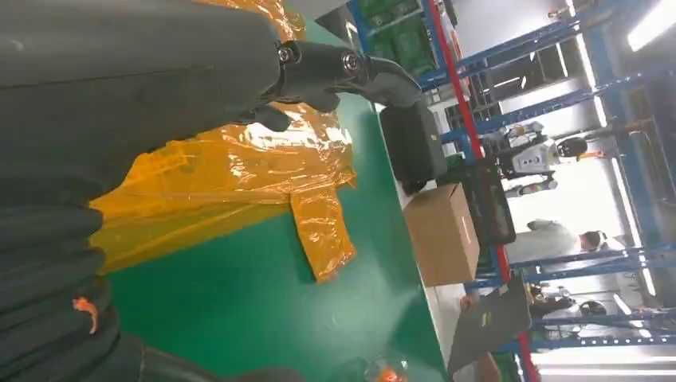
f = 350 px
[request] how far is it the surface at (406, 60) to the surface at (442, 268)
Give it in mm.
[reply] Around 2392 mm, point to point.
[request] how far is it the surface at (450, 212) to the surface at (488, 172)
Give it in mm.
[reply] Around 1200 mm, point to point.
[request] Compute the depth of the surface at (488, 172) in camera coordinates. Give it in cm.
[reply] Somewhere near 191.3 cm.
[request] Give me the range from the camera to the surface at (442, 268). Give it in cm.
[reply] I'd say 88.6 cm.
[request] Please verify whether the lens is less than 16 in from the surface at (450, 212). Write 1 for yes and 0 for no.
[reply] 0
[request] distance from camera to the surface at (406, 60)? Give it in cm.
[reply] About 286.8 cm from the camera.
